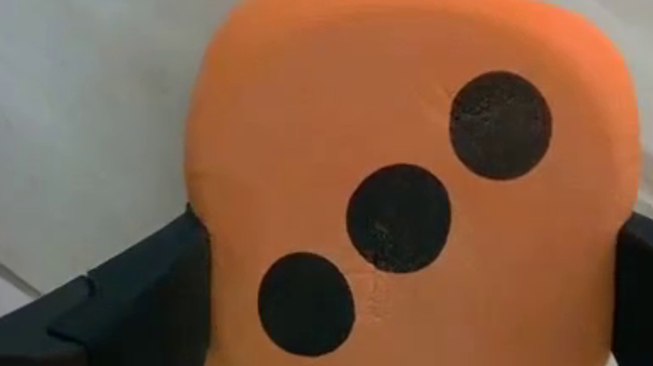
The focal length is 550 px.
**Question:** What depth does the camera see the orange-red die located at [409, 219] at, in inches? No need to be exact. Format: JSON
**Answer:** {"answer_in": 4}

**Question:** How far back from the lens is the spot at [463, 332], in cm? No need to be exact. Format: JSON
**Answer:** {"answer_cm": 9}

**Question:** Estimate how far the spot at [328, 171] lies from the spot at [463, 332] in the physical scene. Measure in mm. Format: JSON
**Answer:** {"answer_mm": 35}

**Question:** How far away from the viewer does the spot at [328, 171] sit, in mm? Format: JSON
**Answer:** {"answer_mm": 90}

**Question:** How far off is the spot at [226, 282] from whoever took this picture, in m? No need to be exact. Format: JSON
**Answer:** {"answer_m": 0.09}

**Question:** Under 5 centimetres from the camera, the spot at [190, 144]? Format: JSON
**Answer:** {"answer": false}

